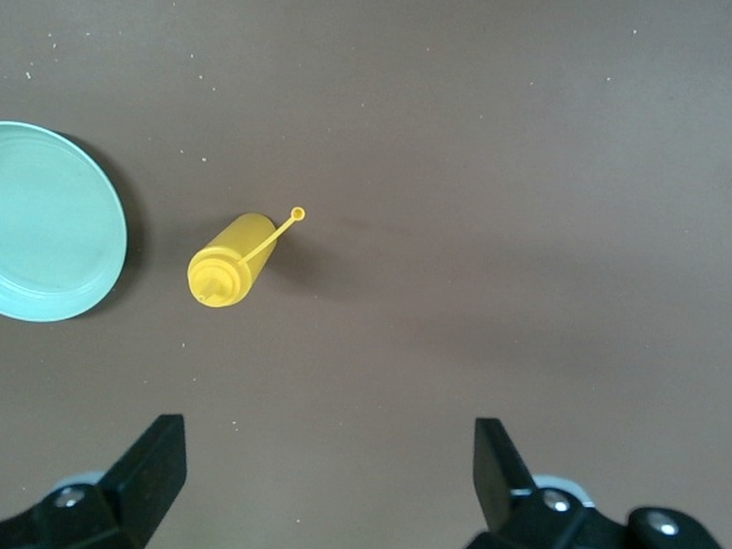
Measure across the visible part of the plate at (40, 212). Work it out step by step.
Physical size: about 19.5 cm
Edges: (42, 128), (42, 320)
Apparent size = 320 - 128 = 192 px
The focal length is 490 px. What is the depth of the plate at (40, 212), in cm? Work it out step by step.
Depth = focal length * physical size / apparent size = 490 * 19.5 / 192 = 49.8 cm
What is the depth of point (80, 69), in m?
0.462
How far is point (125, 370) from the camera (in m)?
0.543
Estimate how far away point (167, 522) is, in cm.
59.6
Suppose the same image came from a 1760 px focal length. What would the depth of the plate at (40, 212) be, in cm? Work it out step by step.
Depth = focal length * physical size / apparent size = 1760 * 19.5 / 192 = 178.8 cm
